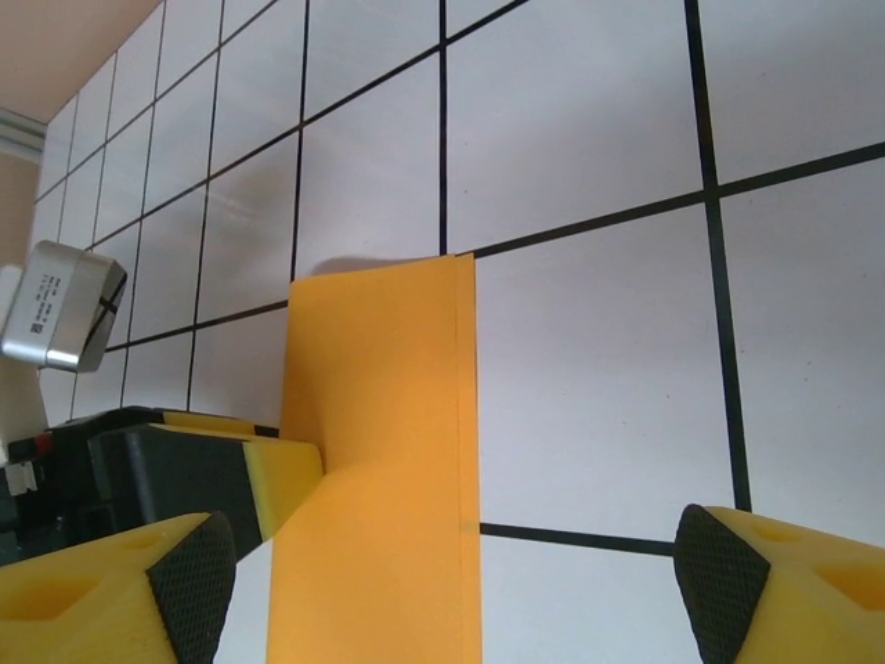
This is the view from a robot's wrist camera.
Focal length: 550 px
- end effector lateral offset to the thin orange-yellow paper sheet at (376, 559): Left by 3 cm.
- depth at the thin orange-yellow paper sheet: 22 cm.
